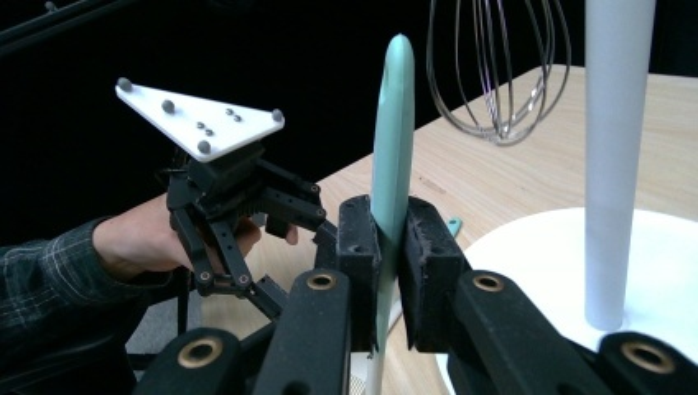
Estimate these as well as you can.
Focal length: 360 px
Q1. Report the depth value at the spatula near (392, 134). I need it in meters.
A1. Looks like 0.083 meters.

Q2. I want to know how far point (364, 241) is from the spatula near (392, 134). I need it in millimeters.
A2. Approximately 25 millimeters.

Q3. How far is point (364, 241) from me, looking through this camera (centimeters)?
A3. The depth is 8.0 centimeters.

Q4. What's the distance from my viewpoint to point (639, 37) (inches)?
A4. I'd say 4.9 inches.

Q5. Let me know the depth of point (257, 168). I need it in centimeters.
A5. I'd say 26.2 centimeters.

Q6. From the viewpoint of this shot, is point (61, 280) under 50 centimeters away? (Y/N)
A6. Y

